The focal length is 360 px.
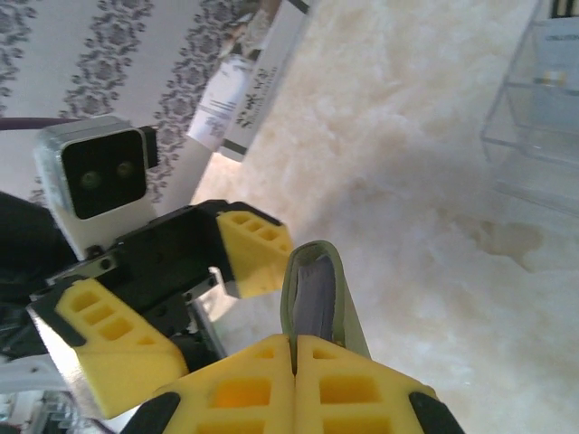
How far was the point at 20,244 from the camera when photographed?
213mm

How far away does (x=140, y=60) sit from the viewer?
590 millimetres

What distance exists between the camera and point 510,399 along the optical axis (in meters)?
0.208

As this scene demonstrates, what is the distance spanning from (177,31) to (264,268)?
557mm

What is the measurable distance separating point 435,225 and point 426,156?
0.202 ft

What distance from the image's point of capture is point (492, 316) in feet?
0.747

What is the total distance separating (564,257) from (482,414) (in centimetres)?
10.8

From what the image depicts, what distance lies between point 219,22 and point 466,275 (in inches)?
23.53

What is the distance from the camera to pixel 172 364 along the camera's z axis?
0.134 metres

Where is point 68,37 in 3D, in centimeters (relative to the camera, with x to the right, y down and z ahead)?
(-33.5, -27.8, 53.3)

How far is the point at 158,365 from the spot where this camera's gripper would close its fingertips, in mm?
67

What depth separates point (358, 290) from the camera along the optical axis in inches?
12.41

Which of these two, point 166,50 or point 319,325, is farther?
point 166,50

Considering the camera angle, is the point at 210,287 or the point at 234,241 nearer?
the point at 234,241

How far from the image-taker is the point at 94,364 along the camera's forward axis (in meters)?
0.129

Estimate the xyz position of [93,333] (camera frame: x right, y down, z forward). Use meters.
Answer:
(-0.076, 0.043, 0.136)

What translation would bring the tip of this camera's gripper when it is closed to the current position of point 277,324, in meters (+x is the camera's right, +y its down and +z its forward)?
(-0.014, 0.077, 0.294)

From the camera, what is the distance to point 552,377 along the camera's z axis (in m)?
0.196

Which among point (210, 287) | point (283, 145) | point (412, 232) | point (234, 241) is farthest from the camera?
point (283, 145)

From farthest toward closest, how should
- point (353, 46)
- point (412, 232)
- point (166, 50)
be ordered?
point (166, 50) → point (353, 46) → point (412, 232)

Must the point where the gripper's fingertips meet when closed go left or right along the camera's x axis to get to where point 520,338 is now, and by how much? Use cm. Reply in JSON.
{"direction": "right", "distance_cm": 13.9}

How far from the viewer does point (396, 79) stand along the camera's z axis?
1.137 feet

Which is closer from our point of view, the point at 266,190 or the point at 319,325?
the point at 319,325

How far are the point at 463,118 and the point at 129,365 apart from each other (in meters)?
0.281

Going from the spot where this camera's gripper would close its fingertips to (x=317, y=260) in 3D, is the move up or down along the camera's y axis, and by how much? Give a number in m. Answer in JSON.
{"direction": "up", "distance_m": 0.019}

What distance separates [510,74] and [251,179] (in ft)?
1.109

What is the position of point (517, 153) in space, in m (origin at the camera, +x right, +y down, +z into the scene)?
(0.156, -0.046, 0.241)
